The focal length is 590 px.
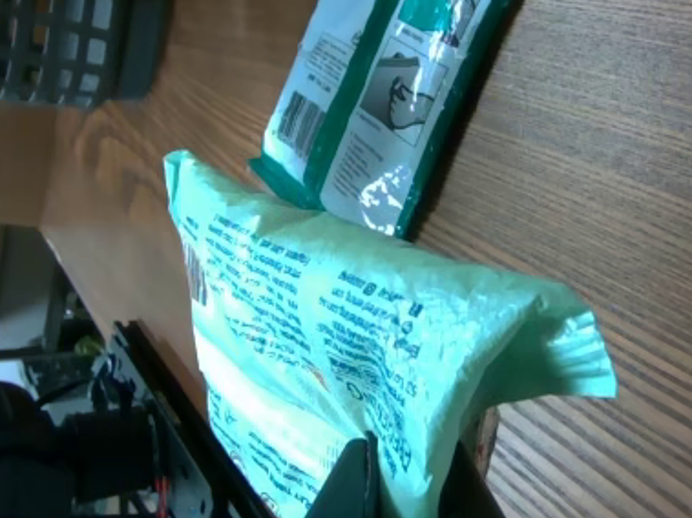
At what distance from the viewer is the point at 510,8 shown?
24.8 centimetres

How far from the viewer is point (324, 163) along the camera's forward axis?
1.082ft

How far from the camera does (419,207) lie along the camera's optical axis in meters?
0.29

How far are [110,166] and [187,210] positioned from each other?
1.814 ft

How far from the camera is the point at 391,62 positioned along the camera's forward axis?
0.29 meters

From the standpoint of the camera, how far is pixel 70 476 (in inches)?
14.81

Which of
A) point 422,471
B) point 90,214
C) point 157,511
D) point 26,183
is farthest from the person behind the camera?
point 26,183

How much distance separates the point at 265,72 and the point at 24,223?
0.62 m

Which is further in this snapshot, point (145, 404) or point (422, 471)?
point (145, 404)

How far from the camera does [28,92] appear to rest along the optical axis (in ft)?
1.71

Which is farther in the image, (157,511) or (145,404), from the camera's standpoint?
(145,404)

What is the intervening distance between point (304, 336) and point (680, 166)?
0.15 meters

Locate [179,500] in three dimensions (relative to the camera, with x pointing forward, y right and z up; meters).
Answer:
(0.421, -0.112, -0.166)

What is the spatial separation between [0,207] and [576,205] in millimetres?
844

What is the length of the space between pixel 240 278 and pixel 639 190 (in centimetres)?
15.0

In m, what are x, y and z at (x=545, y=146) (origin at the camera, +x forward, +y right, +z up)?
(0.233, 0.081, 0.046)

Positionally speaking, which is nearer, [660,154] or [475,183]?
[660,154]

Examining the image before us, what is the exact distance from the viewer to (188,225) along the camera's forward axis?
149 mm

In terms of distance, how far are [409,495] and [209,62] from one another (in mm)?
456

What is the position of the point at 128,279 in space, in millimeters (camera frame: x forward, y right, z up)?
(600, -209, -20)

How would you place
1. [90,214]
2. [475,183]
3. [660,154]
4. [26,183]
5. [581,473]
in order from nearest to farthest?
[660,154]
[581,473]
[475,183]
[90,214]
[26,183]

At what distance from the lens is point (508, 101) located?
0.25 m

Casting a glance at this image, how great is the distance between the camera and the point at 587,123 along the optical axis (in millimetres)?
219
